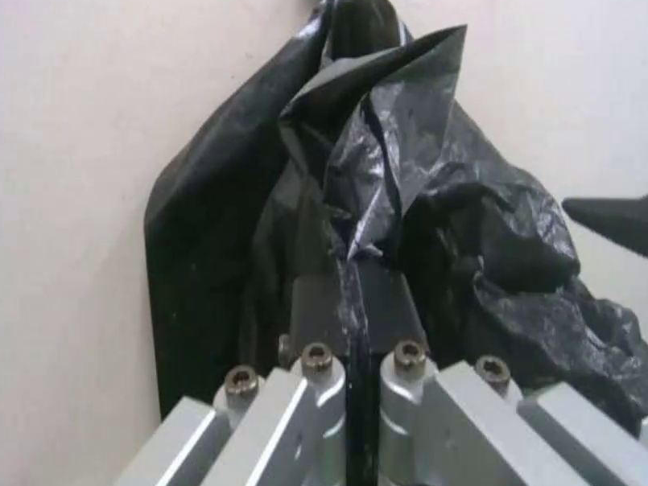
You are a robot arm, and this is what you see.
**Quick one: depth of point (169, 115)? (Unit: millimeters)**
About 261 mm

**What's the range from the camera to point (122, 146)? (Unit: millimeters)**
About 253 mm

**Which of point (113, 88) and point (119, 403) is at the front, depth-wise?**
Point (113, 88)

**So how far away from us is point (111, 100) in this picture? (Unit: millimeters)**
About 245 mm

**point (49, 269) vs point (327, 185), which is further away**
Point (49, 269)

